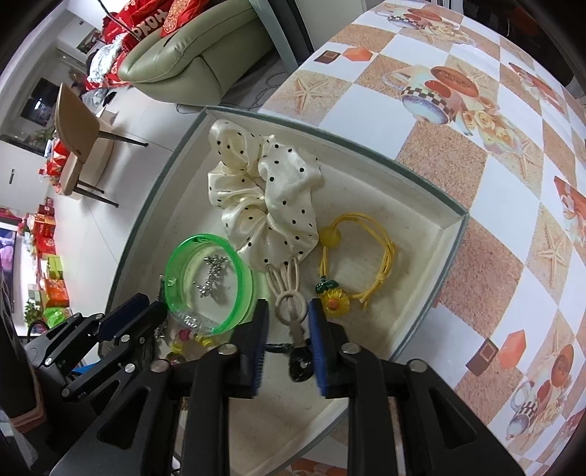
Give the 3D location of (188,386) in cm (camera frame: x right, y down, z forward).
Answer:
(-3.4, 4.7, 6.2)

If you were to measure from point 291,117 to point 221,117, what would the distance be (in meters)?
0.060

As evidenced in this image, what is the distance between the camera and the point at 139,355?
11.1 centimetres

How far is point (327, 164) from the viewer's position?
149 millimetres

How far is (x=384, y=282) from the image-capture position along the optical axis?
12.7cm

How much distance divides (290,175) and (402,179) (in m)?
0.064

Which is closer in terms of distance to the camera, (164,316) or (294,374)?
(294,374)

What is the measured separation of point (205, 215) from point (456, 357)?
0.726ft

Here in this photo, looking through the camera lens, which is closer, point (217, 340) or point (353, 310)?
point (353, 310)

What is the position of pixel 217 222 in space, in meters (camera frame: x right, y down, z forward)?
(-0.056, -0.022, 0.173)

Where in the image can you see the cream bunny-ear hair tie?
(289, 297)

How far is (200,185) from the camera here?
0.612ft

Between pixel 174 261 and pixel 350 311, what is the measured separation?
0.455 feet

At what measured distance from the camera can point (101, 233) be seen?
122.5 cm

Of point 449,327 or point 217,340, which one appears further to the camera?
point 217,340

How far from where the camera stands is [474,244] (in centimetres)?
11.4

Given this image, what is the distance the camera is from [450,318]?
4.50 inches

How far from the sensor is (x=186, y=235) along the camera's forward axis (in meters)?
0.183
